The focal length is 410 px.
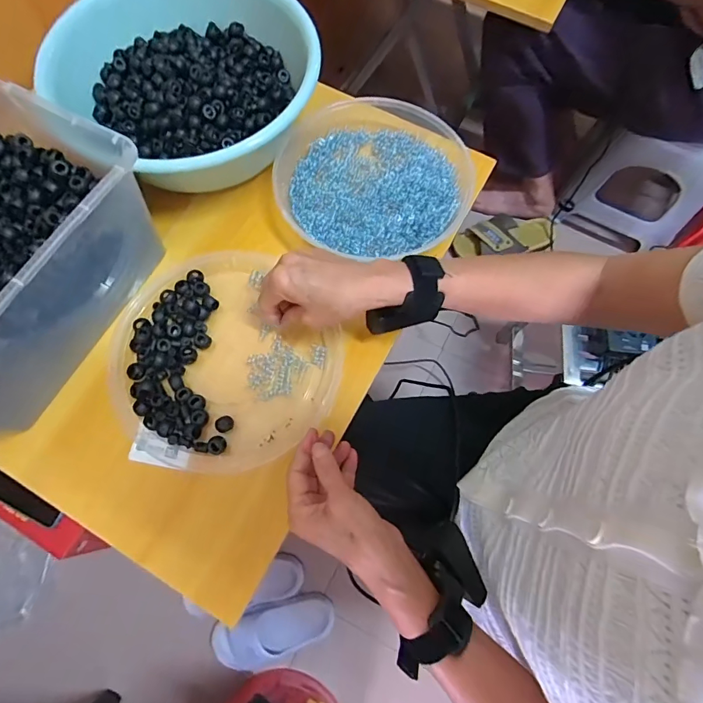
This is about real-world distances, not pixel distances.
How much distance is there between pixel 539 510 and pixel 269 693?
2.078ft

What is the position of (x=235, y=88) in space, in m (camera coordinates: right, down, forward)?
(-0.135, -0.307, 0.484)

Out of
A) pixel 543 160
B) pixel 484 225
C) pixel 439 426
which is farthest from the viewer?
pixel 484 225

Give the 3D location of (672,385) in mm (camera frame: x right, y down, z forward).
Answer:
(188, 20, 243)

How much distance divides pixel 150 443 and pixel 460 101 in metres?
1.088

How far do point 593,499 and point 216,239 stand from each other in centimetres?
44.2

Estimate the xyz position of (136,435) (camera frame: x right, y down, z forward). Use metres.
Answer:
(-0.213, 0.083, 0.410)

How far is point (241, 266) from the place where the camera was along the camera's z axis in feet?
1.559

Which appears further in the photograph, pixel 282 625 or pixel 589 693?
pixel 282 625

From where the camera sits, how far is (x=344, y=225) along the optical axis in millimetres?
484

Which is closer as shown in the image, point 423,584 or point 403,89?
point 423,584

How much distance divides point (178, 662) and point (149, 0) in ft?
3.466

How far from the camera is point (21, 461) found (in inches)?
15.30

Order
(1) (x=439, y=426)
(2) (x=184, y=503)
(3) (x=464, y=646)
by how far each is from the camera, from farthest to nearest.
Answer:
(1) (x=439, y=426) → (2) (x=184, y=503) → (3) (x=464, y=646)

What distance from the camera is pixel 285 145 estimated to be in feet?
1.665

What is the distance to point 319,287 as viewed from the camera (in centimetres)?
36.2

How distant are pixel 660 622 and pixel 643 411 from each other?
4.42 inches

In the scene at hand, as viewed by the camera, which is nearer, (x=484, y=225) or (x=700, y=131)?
(x=700, y=131)

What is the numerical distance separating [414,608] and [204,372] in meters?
0.295

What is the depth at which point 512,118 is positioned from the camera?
0.915m

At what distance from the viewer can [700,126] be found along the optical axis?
2.414 ft

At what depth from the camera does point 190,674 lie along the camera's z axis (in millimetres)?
784

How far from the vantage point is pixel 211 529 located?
0.385 meters
